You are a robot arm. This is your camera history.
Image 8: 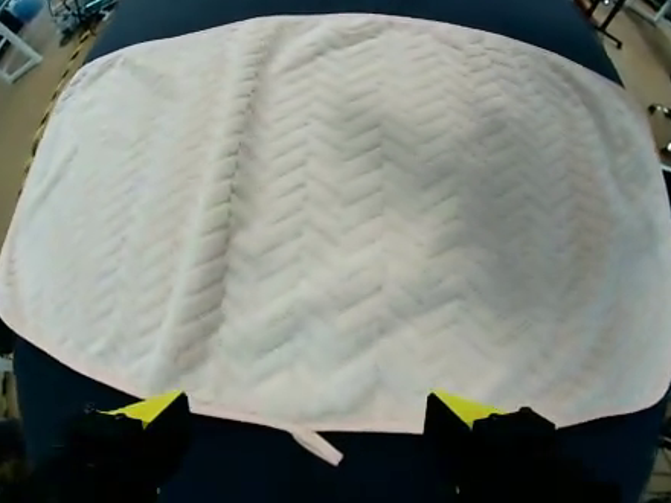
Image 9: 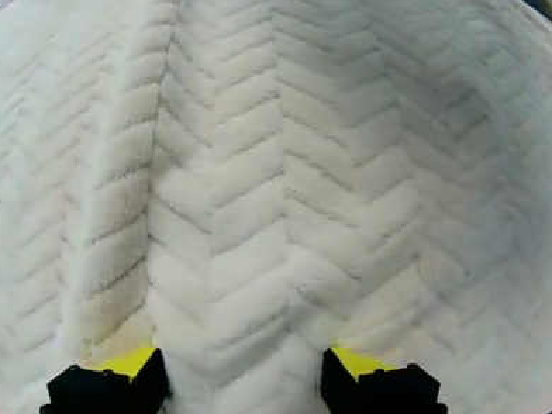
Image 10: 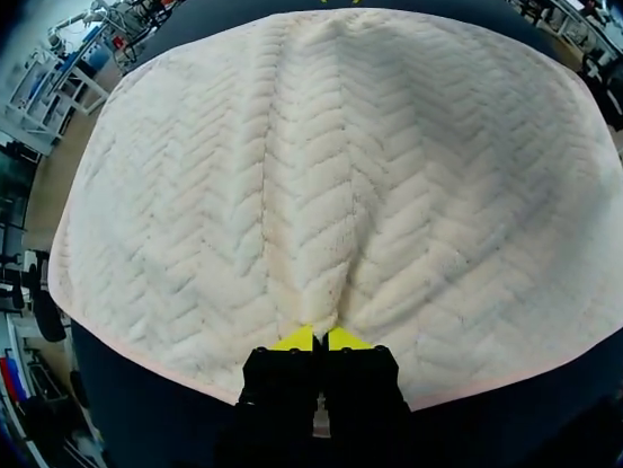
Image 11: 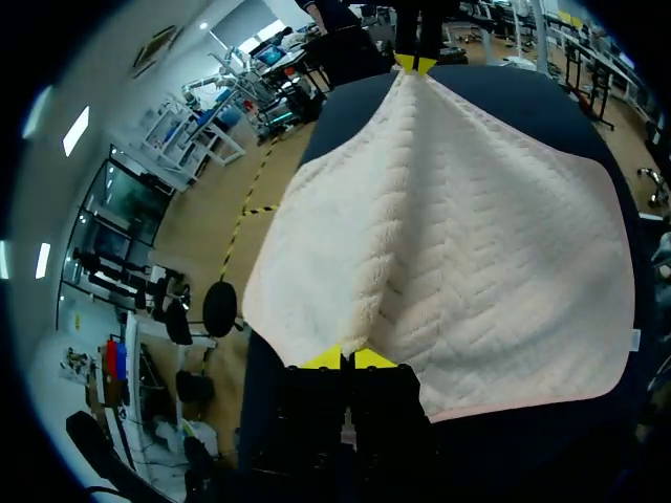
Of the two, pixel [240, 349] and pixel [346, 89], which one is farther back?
pixel [240, 349]
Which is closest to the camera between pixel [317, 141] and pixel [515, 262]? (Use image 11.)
pixel [515, 262]
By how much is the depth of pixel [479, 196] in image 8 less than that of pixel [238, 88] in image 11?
148.2 cm
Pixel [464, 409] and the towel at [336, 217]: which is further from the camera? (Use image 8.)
the towel at [336, 217]
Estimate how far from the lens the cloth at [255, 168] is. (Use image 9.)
10.4 cm
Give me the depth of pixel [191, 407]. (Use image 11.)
130.5 cm
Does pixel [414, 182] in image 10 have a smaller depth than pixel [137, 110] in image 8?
yes
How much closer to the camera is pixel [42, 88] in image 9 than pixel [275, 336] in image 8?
8.2 cm
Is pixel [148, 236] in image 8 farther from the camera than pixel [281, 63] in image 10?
yes
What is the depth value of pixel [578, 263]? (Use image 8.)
18.6 cm
